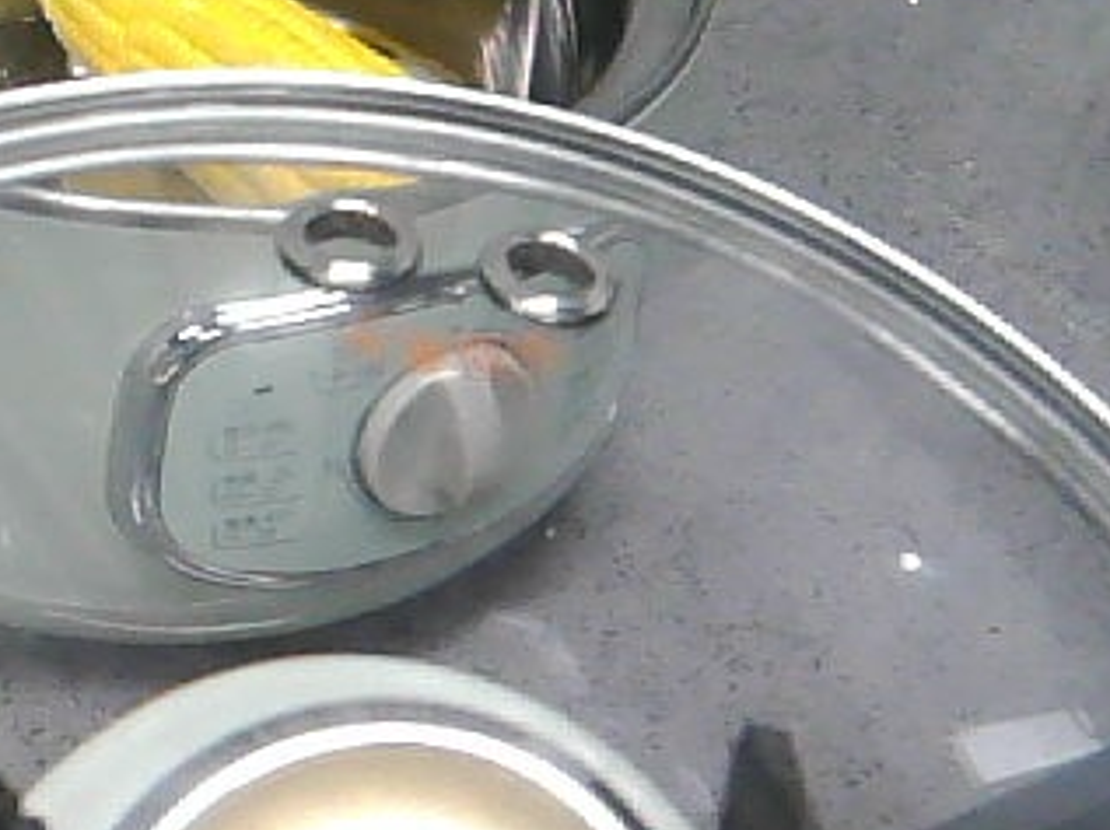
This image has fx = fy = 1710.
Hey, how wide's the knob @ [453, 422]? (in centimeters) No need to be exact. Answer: 4cm
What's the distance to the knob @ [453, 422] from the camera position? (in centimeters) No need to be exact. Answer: 33cm
